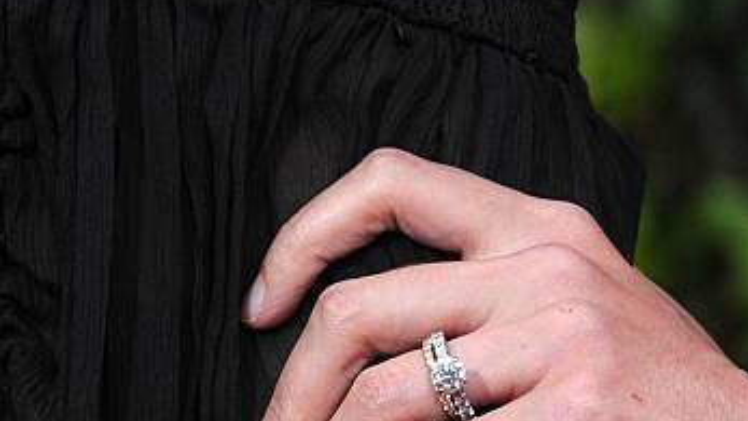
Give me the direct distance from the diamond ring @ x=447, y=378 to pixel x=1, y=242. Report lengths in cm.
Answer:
Straight line: 11.0 cm.
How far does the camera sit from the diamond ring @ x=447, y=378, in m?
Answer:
Approximately 0.729 m.
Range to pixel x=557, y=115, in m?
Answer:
Roughly 0.789 m from the viewpoint.
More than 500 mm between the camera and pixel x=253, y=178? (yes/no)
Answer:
Yes.
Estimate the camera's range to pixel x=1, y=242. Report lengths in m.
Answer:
Close to 0.722 m.
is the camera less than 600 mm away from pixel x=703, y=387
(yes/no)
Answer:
No.
